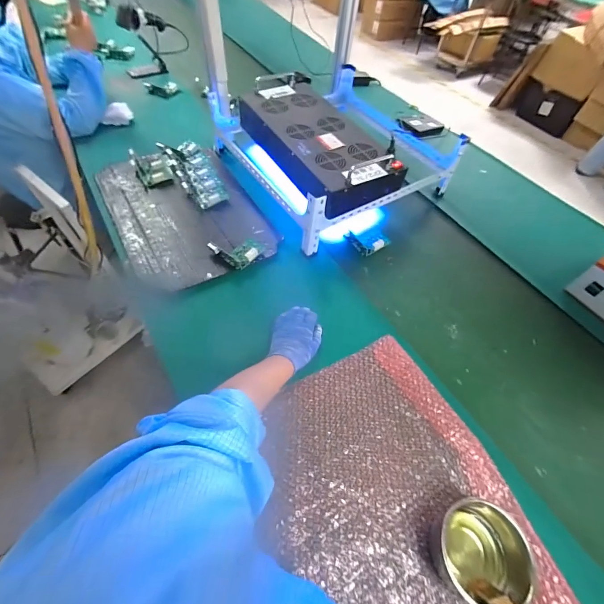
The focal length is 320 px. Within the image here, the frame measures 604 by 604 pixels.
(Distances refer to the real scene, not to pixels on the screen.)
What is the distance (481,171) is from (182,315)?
43.84 inches

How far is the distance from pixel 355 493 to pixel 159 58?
6.057 feet

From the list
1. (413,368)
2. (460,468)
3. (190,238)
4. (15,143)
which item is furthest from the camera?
(15,143)

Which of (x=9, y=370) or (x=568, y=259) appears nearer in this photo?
(x=568, y=259)

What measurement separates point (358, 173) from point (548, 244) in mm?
606

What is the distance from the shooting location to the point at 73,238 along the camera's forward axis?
50.02 inches

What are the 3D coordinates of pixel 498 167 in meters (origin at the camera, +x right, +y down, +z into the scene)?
(0.690, -0.472, 1.109)

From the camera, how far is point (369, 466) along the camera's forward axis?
1.745 feet

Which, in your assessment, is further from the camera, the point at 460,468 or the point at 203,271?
the point at 203,271

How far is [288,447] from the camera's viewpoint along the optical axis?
529 millimetres

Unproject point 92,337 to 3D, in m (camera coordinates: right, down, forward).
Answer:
(-0.940, 0.161, 1.414)

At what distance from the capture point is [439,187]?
3.209ft

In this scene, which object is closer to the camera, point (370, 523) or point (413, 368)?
point (370, 523)

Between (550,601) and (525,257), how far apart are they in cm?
75.8

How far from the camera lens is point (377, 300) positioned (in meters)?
0.737

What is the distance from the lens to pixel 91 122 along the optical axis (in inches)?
41.41

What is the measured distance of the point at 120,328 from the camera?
141.8cm

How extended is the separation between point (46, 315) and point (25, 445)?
515 mm

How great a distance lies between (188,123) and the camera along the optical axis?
1.127m

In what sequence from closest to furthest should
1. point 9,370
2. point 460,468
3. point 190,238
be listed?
point 460,468 → point 190,238 → point 9,370

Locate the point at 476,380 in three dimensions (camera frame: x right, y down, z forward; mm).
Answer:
(355, 160, 644)

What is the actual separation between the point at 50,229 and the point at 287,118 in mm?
1009

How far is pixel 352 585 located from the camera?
44.2cm
